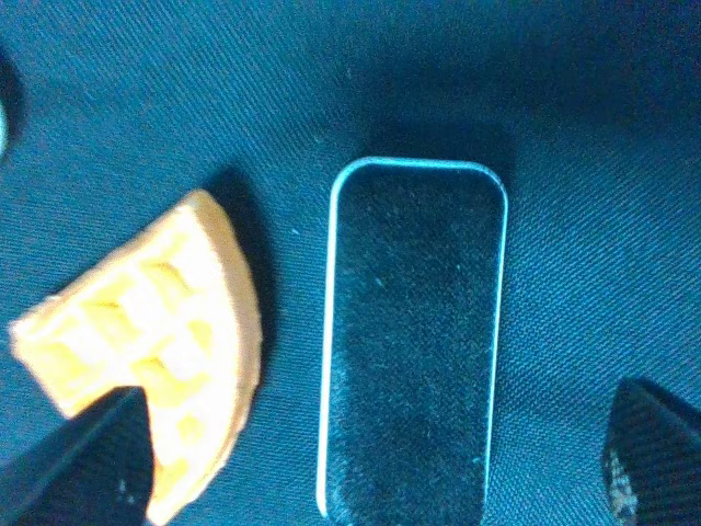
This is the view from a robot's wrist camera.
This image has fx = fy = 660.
- the surface at [57, 84] to the waffle wedge located at [154, 351] dist: 102 millimetres
- depth of the waffle wedge located at [154, 351]: 229 millimetres
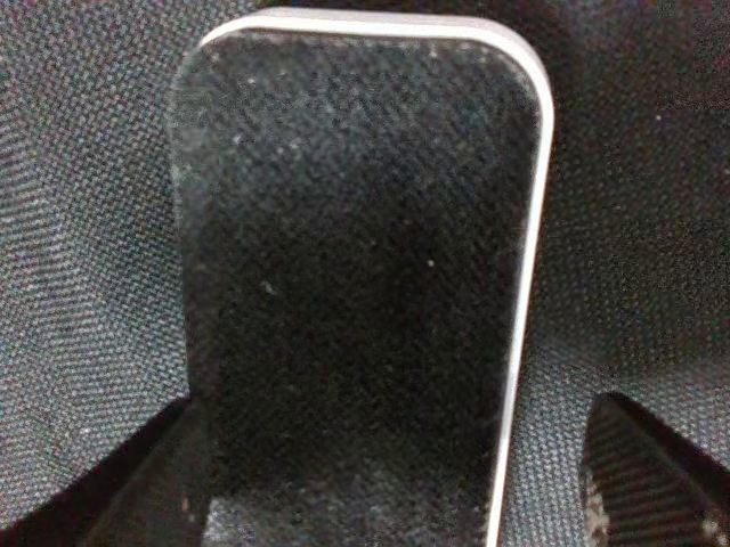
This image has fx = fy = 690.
- the surface at [72, 218] to the surface at [407, 369] dist: 75 millimetres
- depth of the eraser located at [365, 262]: 119 millimetres
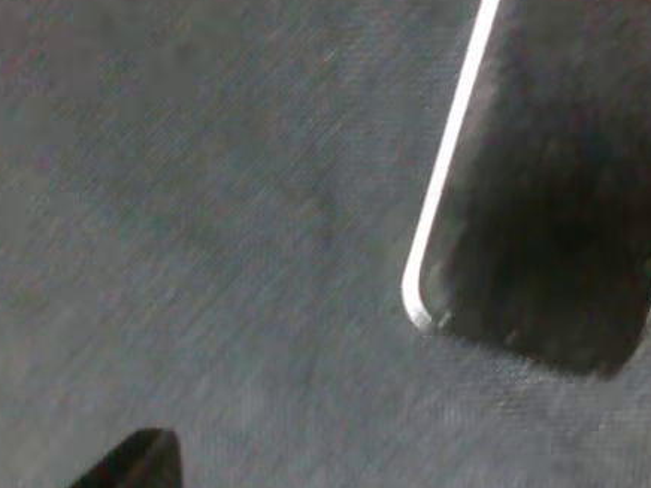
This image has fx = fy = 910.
- the eraser located at [608, 115] to the surface at [405, 252] dist: 63 millimetres
- depth of the eraser located at [608, 115]: 203 millimetres
